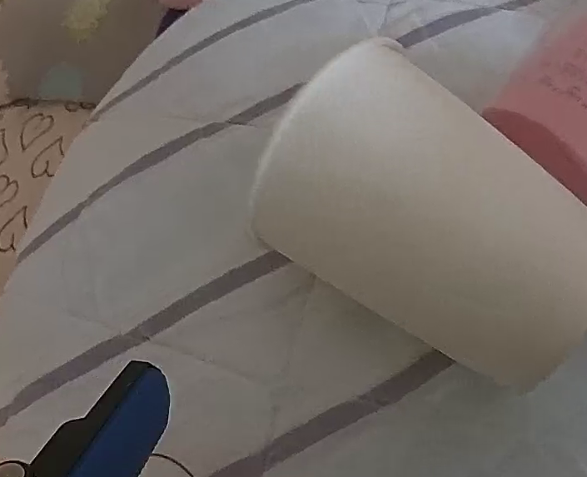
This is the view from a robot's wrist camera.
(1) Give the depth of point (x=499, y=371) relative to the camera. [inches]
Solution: 4.6
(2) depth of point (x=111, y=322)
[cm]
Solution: 18.0
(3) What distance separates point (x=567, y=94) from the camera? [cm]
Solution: 12.6
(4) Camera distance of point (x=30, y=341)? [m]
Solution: 0.185
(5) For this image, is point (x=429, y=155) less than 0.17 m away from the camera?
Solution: Yes.
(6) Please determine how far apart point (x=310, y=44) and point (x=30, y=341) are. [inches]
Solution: 7.1
